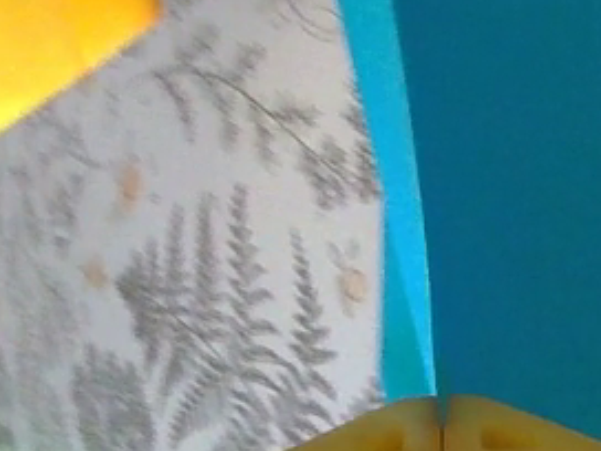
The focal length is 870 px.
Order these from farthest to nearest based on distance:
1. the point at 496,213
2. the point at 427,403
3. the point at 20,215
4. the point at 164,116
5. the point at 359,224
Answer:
the point at 20,215
the point at 164,116
the point at 359,224
the point at 496,213
the point at 427,403

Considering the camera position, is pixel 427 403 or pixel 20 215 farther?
pixel 20 215

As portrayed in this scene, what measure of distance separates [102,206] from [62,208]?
39mm

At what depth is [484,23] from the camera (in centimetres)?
11.2

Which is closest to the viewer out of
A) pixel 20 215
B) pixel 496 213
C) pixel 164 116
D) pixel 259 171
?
pixel 496 213

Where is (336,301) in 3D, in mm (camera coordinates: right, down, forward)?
(10, 19, 222)

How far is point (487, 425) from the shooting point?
0.084m

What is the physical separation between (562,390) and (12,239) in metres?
0.333

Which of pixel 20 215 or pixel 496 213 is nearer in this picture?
pixel 496 213

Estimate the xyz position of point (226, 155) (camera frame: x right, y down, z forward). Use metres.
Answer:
(-0.021, -0.021, 0.263)

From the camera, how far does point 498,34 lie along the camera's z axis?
11.3 centimetres

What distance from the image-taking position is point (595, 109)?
118 millimetres

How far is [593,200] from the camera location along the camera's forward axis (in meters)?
0.120

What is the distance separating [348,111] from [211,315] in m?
0.088

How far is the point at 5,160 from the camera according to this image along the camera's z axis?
42.0 cm

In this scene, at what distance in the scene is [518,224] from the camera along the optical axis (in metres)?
0.118

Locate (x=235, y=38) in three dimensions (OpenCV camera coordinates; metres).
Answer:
(-0.019, -0.056, 0.257)

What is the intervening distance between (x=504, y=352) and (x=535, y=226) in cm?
1.8

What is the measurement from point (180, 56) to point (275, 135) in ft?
0.203

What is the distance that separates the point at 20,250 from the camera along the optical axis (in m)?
0.403

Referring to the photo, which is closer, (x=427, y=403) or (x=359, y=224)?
(x=427, y=403)

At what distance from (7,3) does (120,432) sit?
18.3 centimetres

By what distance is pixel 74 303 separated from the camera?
35.7 cm
